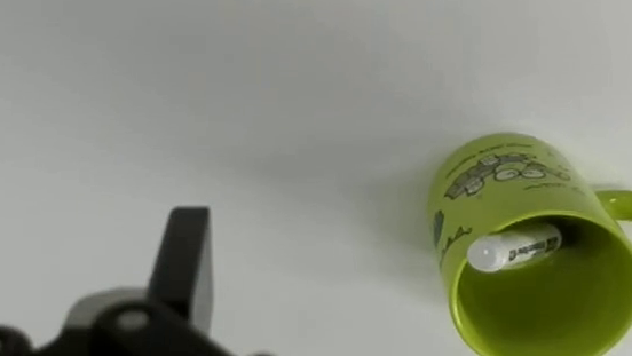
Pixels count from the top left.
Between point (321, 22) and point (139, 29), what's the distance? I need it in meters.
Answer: 0.094
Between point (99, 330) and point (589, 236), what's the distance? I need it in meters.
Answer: 0.353
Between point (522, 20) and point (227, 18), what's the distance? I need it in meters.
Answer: 0.149
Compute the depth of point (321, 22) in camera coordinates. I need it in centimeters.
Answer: 42.6
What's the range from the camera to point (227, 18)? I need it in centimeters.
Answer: 42.5
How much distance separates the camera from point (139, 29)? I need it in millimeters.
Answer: 428
